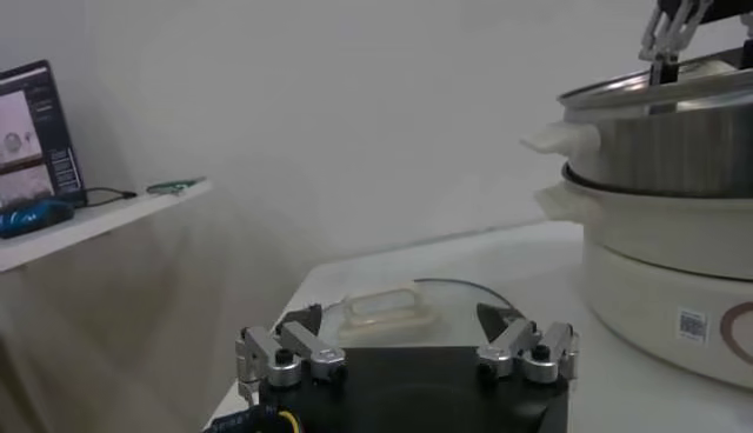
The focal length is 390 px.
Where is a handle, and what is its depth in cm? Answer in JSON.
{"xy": [566, 139], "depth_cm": 30.4}
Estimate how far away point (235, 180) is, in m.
0.73
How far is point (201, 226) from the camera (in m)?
0.77
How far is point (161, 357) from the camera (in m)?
0.87
